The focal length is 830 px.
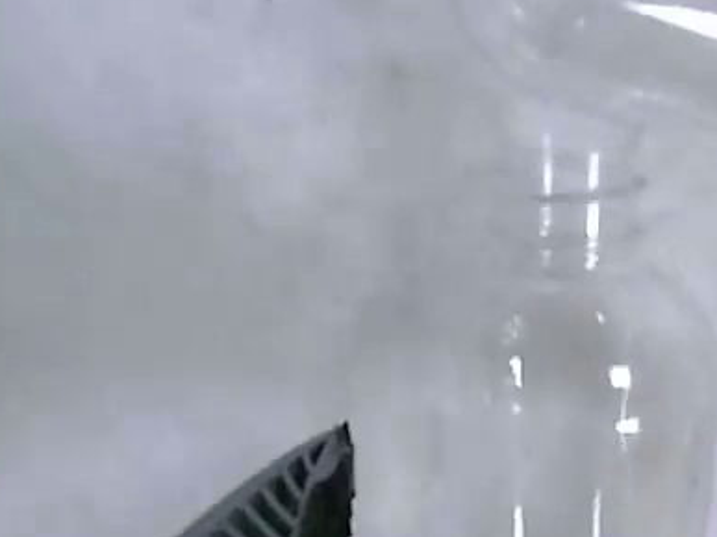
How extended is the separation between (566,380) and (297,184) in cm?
5.5

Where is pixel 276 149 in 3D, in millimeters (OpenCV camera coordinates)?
(-12, -18, 132)

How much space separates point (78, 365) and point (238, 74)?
0.182 feet

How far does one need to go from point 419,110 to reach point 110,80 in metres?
0.046

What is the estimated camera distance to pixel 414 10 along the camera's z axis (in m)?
0.126

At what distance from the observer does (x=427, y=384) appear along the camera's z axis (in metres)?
0.141

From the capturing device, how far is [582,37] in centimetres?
12.5

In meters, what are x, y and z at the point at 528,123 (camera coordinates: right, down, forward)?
(0.026, -0.022, 0.129)

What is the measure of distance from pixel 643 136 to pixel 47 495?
0.387ft

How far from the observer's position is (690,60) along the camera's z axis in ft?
0.410

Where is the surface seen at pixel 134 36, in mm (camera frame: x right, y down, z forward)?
(-33, -34, 129)

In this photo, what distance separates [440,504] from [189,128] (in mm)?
76

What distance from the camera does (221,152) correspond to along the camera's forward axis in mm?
133

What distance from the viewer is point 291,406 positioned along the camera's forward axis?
143 mm

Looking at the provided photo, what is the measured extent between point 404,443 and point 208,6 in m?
0.077

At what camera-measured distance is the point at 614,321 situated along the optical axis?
0.446ft

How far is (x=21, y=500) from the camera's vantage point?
5.93 inches

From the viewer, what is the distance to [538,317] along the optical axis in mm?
137
